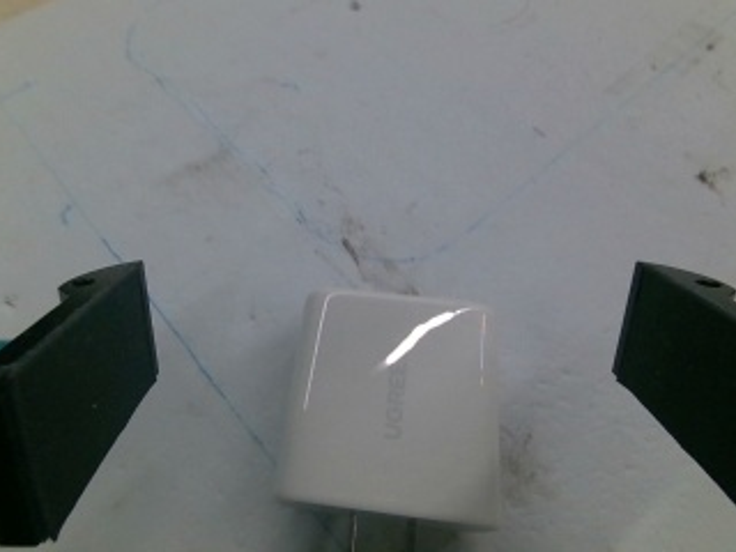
Please report the distance between the lens and the small white charger plug seen at (394, 408). Give it in inches. Round it.

The distance from the camera to the small white charger plug seen at (394, 408) is 4 in.

Assess if point (26, 109) is at a larger distance from the camera than point (31, 468). Reply YES or NO.

YES.

Kindly provide the distance between the small white charger plug seen at (394, 408) and point (440, 325). Give it in inches. Round it.

A straight line from the small white charger plug seen at (394, 408) to point (440, 325) would be 1 in long.

If I'm looking through this camera, how far away is point (201, 100), in inches? Round it.

The z-distance from the camera to point (201, 100) is 7 in.

